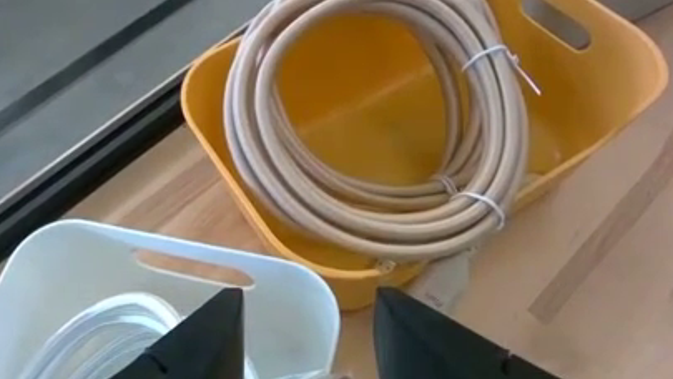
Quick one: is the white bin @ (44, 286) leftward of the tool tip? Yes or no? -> Yes
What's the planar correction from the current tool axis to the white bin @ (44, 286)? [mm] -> 103 mm left; 52 mm down
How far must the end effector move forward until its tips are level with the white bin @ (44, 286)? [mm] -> 109 mm
